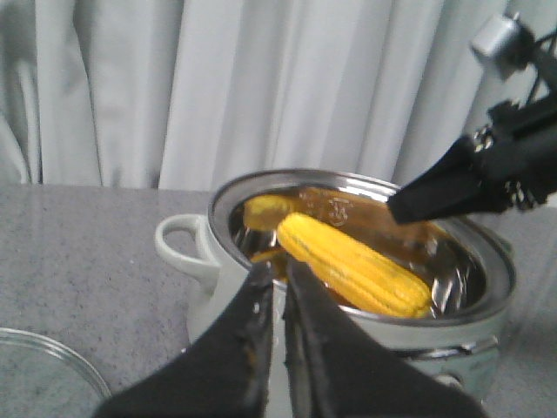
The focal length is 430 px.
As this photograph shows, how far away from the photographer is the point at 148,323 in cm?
40.6

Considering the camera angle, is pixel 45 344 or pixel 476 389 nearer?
pixel 476 389

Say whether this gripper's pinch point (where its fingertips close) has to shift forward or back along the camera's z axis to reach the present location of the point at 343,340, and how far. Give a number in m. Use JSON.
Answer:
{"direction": "back", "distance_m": 0.043}

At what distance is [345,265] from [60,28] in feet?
1.450

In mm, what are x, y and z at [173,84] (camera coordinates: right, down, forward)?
(-148, -149, 603)

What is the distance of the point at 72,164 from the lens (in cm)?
62.0

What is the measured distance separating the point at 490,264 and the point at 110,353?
32.1cm

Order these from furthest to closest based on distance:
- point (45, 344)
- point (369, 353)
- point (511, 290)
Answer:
1. point (45, 344)
2. point (511, 290)
3. point (369, 353)

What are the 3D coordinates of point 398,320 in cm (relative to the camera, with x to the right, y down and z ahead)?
(6.7, 7.3, 24.2)

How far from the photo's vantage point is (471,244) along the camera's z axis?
1.220 feet

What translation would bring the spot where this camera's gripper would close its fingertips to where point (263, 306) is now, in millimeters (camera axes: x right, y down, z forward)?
(-3, -10, -29)

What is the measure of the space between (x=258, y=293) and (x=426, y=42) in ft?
2.155

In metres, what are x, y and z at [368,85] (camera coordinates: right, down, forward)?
(0.137, -0.162, 0.661)

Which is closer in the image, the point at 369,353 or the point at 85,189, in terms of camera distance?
the point at 369,353

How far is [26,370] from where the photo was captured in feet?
1.106

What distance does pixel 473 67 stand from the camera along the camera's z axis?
27.90 inches

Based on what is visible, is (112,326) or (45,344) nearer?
(45,344)

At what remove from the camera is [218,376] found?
6.1cm

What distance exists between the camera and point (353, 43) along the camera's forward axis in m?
0.613

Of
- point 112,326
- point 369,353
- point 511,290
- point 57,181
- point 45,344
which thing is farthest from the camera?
point 57,181

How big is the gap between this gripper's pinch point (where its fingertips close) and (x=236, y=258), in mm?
163

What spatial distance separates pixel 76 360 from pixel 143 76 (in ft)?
1.218

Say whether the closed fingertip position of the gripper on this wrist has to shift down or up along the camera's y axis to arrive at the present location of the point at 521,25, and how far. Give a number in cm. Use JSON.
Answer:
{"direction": "up", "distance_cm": 14.0}

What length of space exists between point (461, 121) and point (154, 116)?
1.665 feet

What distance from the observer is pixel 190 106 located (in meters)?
0.612

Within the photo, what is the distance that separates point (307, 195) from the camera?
43.0 centimetres

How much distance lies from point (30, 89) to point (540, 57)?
22.74 inches
